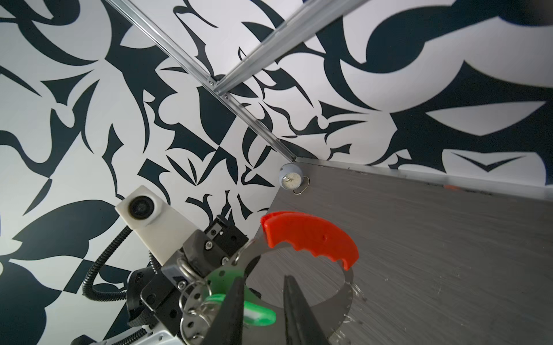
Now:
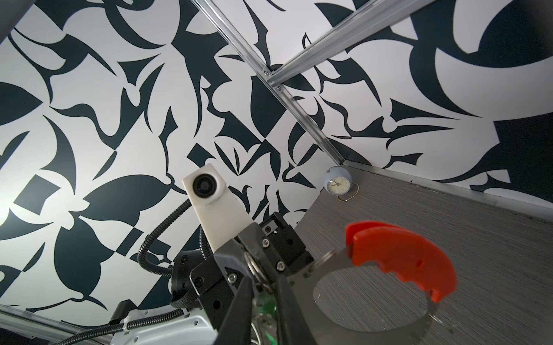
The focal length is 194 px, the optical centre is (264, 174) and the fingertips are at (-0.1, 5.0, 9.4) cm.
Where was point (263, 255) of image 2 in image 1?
[197, 257]
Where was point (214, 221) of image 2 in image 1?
[157, 238]
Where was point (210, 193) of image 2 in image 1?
[149, 213]
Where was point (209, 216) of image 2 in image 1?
[151, 235]
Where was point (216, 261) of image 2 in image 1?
[164, 274]
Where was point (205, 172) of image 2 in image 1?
[140, 194]
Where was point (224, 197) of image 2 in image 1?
[165, 214]
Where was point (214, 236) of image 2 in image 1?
[159, 252]
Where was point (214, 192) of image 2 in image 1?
[152, 212]
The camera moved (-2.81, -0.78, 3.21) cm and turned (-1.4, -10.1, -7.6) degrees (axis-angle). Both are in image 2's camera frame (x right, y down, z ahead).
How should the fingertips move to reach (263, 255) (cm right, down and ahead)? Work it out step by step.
In image 1: (197, 257)
Lens distortion: small
With the camera's turn undone = (197, 257) rotated by (1.4, 10.1, 7.6) degrees = (224, 241)
Parallax in x = 224 - 263 = -39 px
Pixels from centre = 224 - 264 = -40 px
Depth = (focal length * move right - pixels from centre * move ahead) / parallax = (194 * (-2.81) - (-40) * 3.21) / (-39) = (-545.14 - (-128.4)) / (-39) = -416.74 / (-39) = 10.7 cm
Right of the camera ~ -0.1 cm
Down from the camera ~ 4.2 cm
From the fingertips = (right, down, depth) - fingertips = (-0.1, 4.2, 10.7) - (-0.1, 5.0, 9.4) = (0.0, -0.8, 1.3) cm
Between the fingers? no
